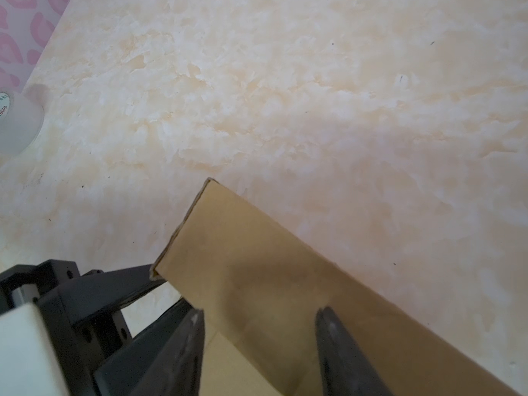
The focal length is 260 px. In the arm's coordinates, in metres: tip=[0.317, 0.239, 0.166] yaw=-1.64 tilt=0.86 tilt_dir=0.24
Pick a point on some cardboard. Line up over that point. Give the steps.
Cardboard: at (246, 272)
Spot straight below the gripper: (262, 319)
Offset right in the picture ≈ -0.007 m
Offset up in the picture ≈ 0.017 m
Picture right, in the arm's axes = (cos(yaw), sin(yaw)) = (cos(-1.64), sin(-1.64)) = (-0.069, -0.998)
Picture up, in the arm's axes = (-sin(yaw), cos(yaw)) = (0.998, -0.069)
Move = offset right × picture right + offset up × picture up = -0.007 × (-0.069, -0.998) + 0.017 × (0.998, -0.069) = (0.017, 0.006) m
Goal = tip + move = (0.317, 0.239) + (0.017, 0.006) = (0.334, 0.245) m
Length of the move = √(0.017² + 0.006²) = 0.018 m
Lined up before moving (within 0.02 m)? 0.018 < 0.02, so yes
